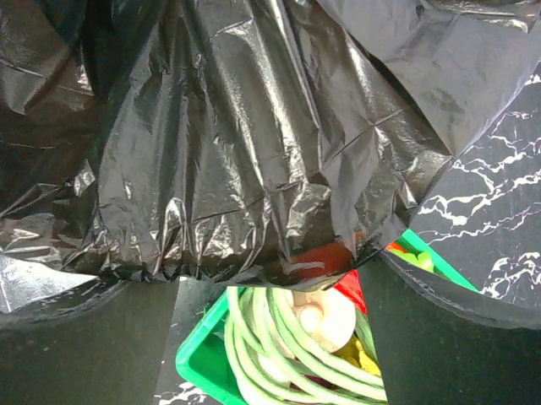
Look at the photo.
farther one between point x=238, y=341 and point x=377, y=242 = point x=238, y=341
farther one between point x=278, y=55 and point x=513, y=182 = point x=513, y=182
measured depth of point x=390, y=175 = 103mm
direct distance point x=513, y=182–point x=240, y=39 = 481mm
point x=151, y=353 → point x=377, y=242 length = 85mm
